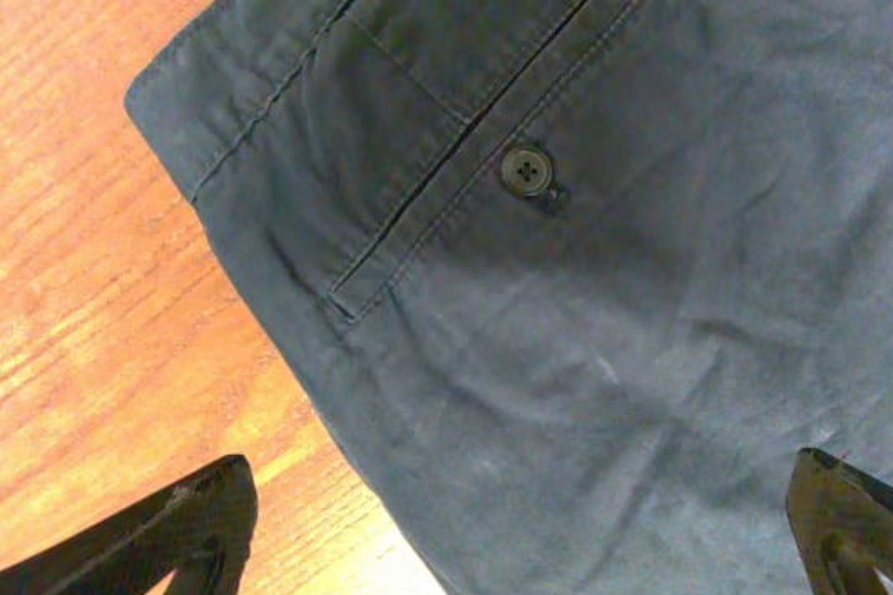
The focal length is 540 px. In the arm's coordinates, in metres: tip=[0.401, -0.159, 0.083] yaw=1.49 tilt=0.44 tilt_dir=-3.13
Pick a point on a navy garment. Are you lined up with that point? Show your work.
Navy garment: at (579, 358)
Where the gripper would land: (527, 414)
Gap right in the image ≈ 0.017 m
Gap up in the image ≈ 0.018 m
Image right, in the arm's axes = (cos(yaw), sin(yaw)) = (cos(1.49), sin(1.49)) = (0.081, 0.997)
Image up, in the arm's axes = (-sin(yaw), cos(yaw)) = (-0.997, 0.081)
Move = gap right × image right + gap up × image up = 0.017 × (0.081, 0.997) + 0.018 × (-0.997, 0.081) = (-0.017, 0.018) m
Goal = tip + move = (0.401, -0.159) + (-0.017, 0.018) = (0.384, -0.141) m
Length of the move = √((-0.017)² + 0.018²) = 0.025 m
Lined up (within 0.02 m)? 0.025 ≥ 0.02, so no
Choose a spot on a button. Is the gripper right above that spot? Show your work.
Button: at (527, 167)
Where the gripper would land: (527, 414)
Gap right in the image ≈ 0.000 m
Gap up in the image ≈ 0.075 m
Image right, in the arm's axes = (cos(yaw), sin(yaw)) = (cos(1.49), sin(1.49)) = (0.081, 0.997)
Image up, in the arm's axes = (-sin(yaw), cos(yaw)) = (-0.997, 0.081)
Move = gap right × image right + gap up × image up = 0.000 × (0.081, 0.997) + 0.075 × (-0.997, 0.081) = (-0.075, 0.006) m
Goal = tip + move = (0.401, -0.159) + (-0.075, 0.006) = (0.326, -0.153) m
Length of the move = √((-0.075)² + 0.006²) = 0.075 m
Lined up (within 0.02 m)? 0.075 ≥ 0.02, so no
